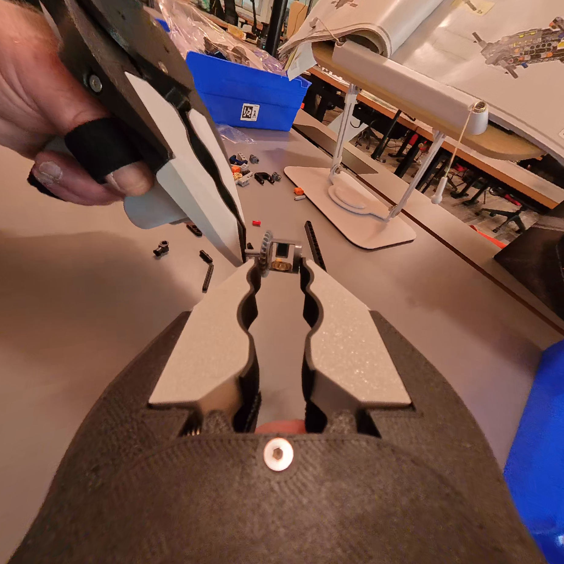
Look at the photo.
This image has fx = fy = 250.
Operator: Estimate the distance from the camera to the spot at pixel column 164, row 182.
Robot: 123 millimeters
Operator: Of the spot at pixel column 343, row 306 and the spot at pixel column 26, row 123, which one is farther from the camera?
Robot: the spot at pixel column 26, row 123
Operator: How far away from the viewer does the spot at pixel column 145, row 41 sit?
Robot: 130 millimeters
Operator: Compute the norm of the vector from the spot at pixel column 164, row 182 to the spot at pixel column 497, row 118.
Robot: 321 millimeters
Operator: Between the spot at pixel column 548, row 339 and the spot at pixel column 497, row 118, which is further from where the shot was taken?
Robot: the spot at pixel column 548, row 339
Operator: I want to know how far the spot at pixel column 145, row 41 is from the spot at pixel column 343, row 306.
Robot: 169 millimeters
